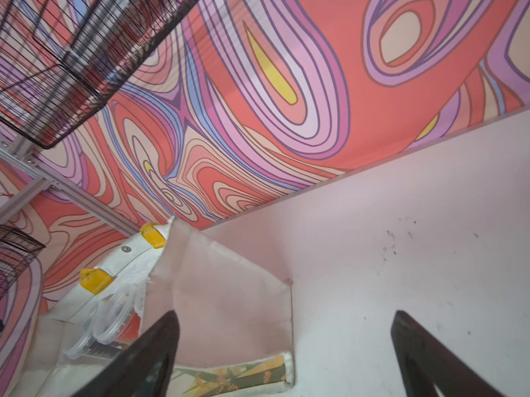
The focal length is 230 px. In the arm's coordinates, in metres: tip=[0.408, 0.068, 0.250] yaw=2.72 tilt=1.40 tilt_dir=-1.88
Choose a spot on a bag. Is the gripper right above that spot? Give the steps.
Bag: at (217, 290)
Spot straight below the gripper: below the image
Offset right in the image ~ -0.168 m
Offset up in the image ~ 0.115 m
Image right, in the arm's axes = (cos(yaw), sin(yaw)) = (cos(2.72), sin(2.72)) = (-0.912, 0.409)
Image up, in the arm's axes = (-sin(yaw), cos(yaw)) = (-0.409, -0.912)
Move = offset right * image right + offset up * image up = -0.168 * (-0.912, 0.409) + 0.115 * (-0.409, -0.912) = (0.106, -0.174) m
New position = tip + move = (0.408, 0.068) + (0.106, -0.174) = (0.514, -0.106) m
Length of the move = sqrt(0.106**2 + (-0.174)**2) = 0.204 m
Lined up (within 0.02 m)? 0.204 >= 0.02, so no
